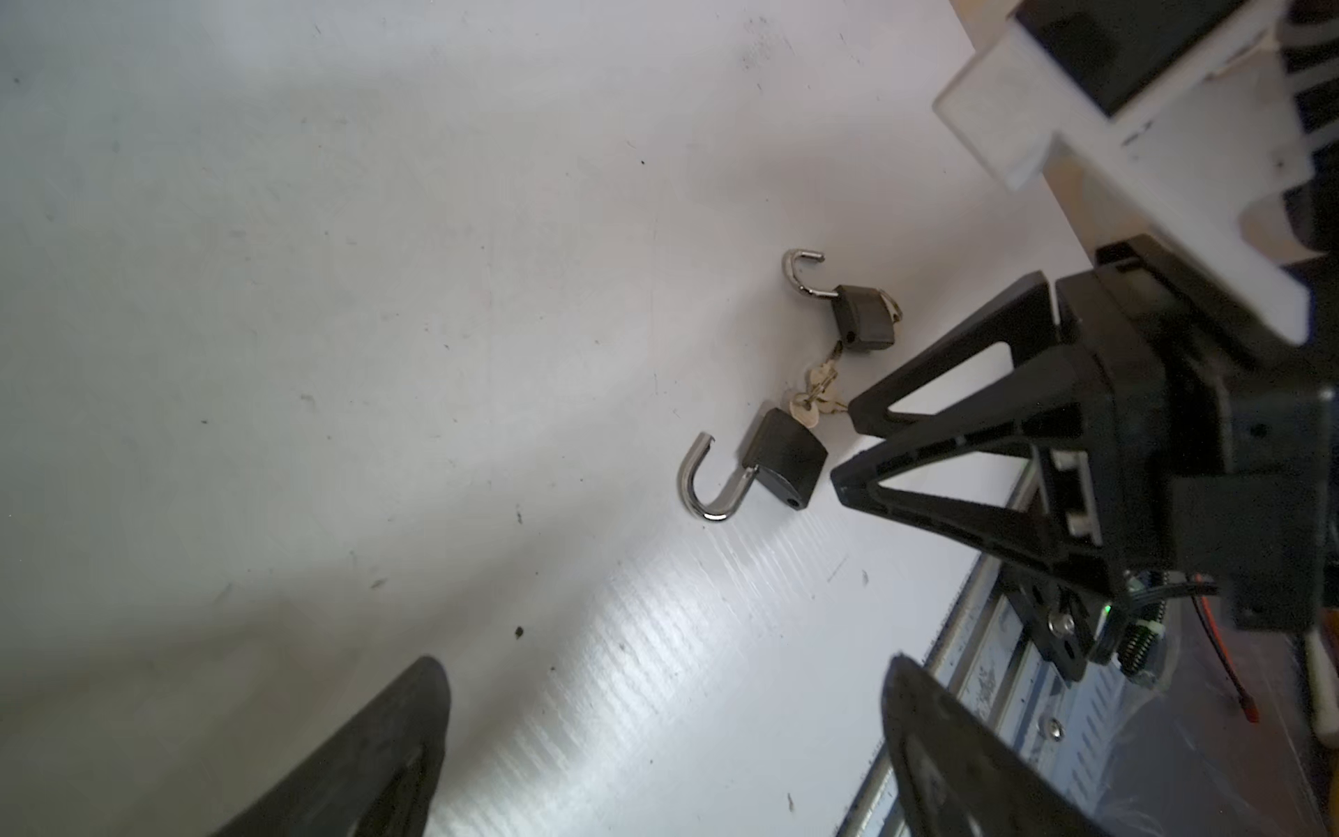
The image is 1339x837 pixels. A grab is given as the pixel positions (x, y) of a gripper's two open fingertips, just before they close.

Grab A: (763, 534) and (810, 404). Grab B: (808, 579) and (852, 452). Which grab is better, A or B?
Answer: A

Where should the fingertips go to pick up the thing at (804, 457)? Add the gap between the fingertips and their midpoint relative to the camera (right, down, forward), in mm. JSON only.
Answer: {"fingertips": [[748, 542], [808, 389]], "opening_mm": 76, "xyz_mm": [49, 17, 201]}

